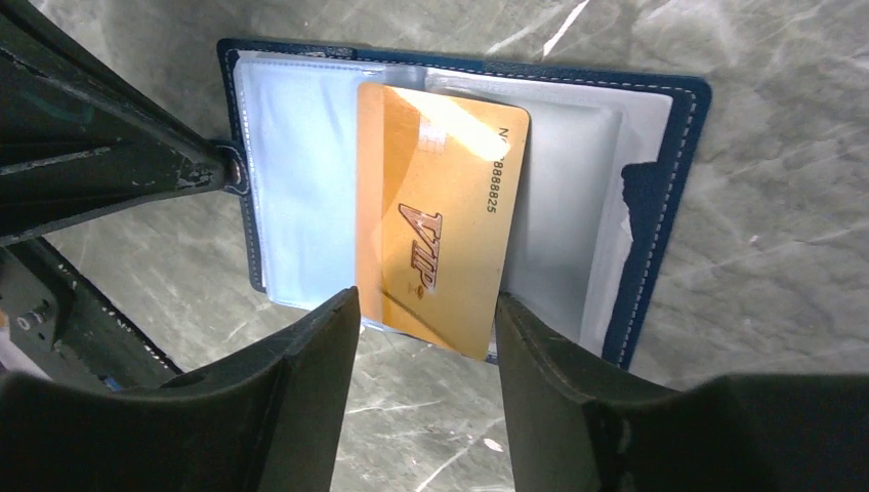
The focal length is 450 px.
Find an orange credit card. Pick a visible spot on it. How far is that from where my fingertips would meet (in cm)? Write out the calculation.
Where the fingertips would meet: pixel (425, 300), depth ≈ 14.9 cm
Orange credit card: pixel (442, 142), depth ≈ 13.4 cm
Ahead = object depth - fingertip depth = 13.4 - 14.9 = -1.5 cm
Right of the fingertips ≈ 0.6 cm
Down from the fingertips ≈ -4.9 cm
Straight-line distance = √(ahead² + right² + down²) = √((-1.5)² + 0.6² + (-4.9)²) = 5.2 cm
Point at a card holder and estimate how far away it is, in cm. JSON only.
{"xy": [617, 122], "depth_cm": 12.1}
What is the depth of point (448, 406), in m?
0.188
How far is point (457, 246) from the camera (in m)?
0.144
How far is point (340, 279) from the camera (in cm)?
17.6
